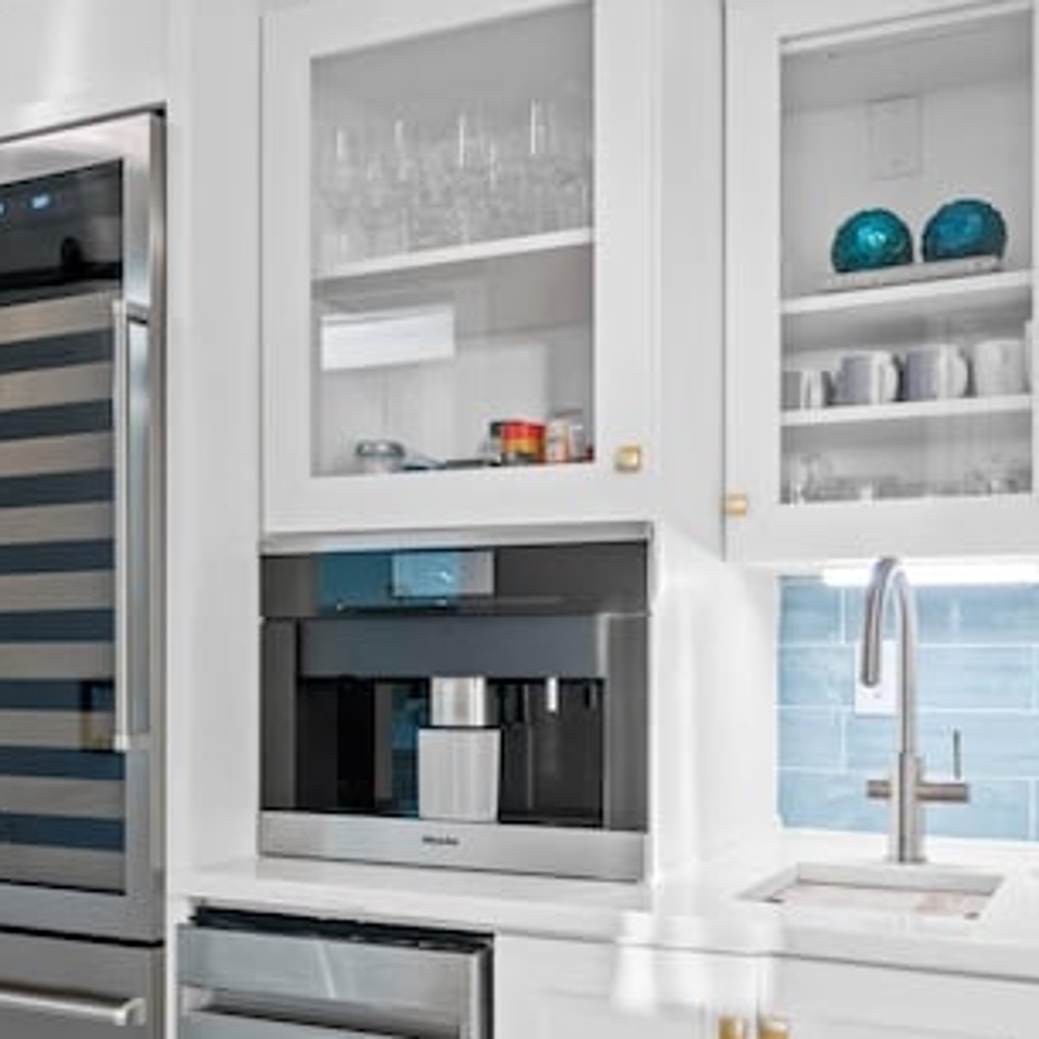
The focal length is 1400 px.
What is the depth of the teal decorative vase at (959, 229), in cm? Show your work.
Edges: (922, 232), (1009, 231)
Actual size ≈ 12.6 cm
Size in pixels = √((1009 − 922)² + (232 − 231)²) = 87 px
Distance = focal length × actual size ÷ size in pixels = 1400 × 12.6 ÷ 87 = 202.8 cm
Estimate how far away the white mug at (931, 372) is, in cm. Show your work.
Edges: (901, 372), (969, 372)
Actual size ≈ 10.0 cm
Size in pixels = 969 − 901 = 68 px
Distance = focal length × actual size ÷ size in pixels = 1400 × 10.0 ÷ 68 = 205.9 cm
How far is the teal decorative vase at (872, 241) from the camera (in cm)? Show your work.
Edges: (831, 242), (913, 242)
Actual size ≈ 12.3 cm
Size in pixels = 913 − 831 = 82 px
Distance = focal length × actual size ÷ size in pixels = 1400 × 12.3 ÷ 82 = 210.0 cm
